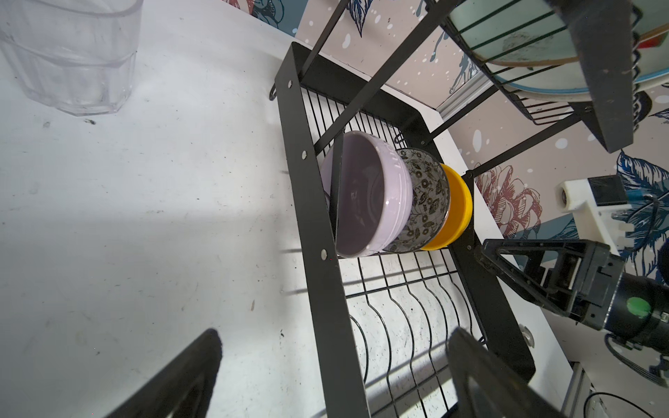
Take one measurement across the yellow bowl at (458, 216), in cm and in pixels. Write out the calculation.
True span ≈ 8.4 cm
Edges: (443, 247), (459, 176)
Apparent span = √((459 − 443)² + (247 − 176)²) = 73 px
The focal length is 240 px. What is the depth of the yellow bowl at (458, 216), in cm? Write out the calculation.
Distance = focal length × true span / apparent span = 240 × 8.4 / 73 = 27.6 cm
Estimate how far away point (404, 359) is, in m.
0.26
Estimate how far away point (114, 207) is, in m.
0.17
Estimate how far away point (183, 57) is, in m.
0.27
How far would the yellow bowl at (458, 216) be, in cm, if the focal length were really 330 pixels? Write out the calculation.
Distance = focal length × true span / apparent span = 330 × 8.4 / 73 = 38.0 cm
